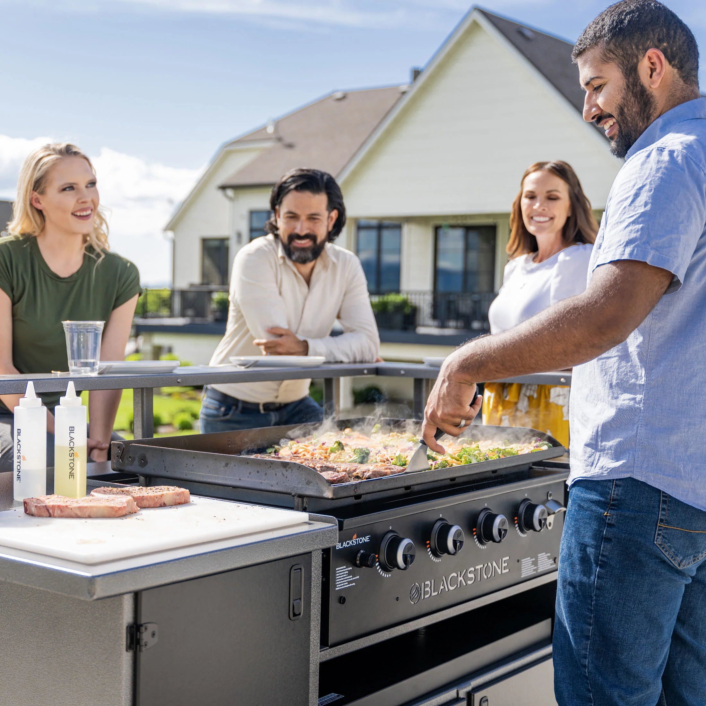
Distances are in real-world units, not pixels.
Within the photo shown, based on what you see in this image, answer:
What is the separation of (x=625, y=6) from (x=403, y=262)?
62.0 ft

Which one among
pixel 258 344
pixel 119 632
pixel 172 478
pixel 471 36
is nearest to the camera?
pixel 119 632

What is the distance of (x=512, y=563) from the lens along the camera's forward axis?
2568mm

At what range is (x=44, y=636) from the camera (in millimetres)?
1633

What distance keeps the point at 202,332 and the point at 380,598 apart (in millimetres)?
20766

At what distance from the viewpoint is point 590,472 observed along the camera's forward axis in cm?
191

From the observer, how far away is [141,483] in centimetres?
239

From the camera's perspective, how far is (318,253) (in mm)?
3949

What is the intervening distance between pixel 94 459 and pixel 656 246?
6.80 ft

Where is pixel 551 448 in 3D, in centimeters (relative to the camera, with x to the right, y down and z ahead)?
(67, 32, 285)

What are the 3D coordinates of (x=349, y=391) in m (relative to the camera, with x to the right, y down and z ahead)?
(-0.09, 0.89, 19.52)

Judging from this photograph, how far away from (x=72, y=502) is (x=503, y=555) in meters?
1.29

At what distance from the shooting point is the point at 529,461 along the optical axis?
2.71 meters

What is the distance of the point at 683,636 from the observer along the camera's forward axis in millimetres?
1991

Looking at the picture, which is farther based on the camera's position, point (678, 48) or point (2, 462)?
point (2, 462)

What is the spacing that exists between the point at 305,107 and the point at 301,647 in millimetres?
25456

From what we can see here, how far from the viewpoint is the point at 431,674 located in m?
2.35

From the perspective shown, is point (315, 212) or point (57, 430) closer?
point (57, 430)

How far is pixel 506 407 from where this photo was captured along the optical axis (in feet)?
12.1

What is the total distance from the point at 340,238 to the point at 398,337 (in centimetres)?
353

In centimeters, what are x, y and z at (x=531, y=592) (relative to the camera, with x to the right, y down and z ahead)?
(64, 85, 300)

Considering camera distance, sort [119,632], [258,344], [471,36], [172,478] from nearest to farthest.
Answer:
[119,632] < [172,478] < [258,344] < [471,36]

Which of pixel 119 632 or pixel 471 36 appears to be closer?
pixel 119 632
